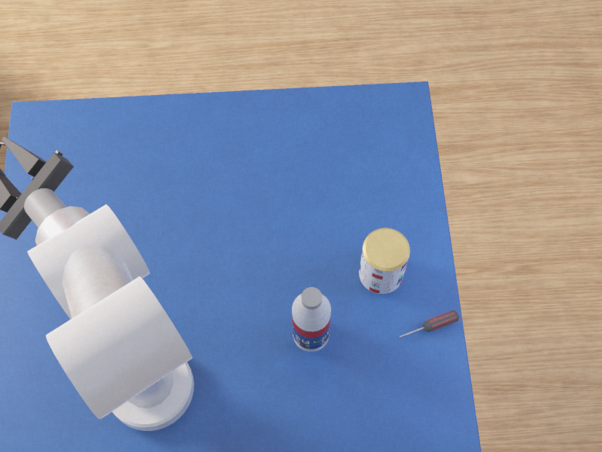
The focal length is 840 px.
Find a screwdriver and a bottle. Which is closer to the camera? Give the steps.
Screwdriver: at (437, 322), depth ≈ 135.4 cm
Bottle: at (311, 319), depth ≈ 123.0 cm
Compare the depths: 123.0 < 135.4
Closer: bottle
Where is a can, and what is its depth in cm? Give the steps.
Pixel: (384, 261)
Edges: (361, 256), (405, 265)
Size in pixels = sqrt((405 - 361)^2 + (265 - 256)^2) = 45 px
Real size ≈ 7.0 cm
Distance = focal length * real size / size in pixels = 840 * 7.0 / 45 = 130.7 cm
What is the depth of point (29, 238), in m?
1.441
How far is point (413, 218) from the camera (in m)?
1.453
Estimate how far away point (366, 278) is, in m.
1.358
